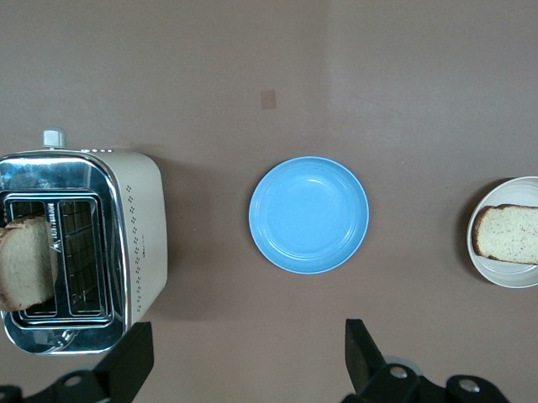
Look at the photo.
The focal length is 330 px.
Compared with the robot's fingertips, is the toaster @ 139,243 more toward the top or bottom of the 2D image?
Top.
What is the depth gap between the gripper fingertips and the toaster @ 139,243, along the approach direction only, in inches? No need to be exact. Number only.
10
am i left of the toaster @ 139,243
No.
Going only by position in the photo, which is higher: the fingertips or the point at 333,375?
The fingertips.
